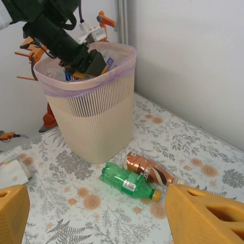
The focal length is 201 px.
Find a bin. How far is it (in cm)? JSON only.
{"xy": [95, 117], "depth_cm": 51.7}
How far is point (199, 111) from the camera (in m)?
0.733
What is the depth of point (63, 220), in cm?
50.7
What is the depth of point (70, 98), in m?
0.477
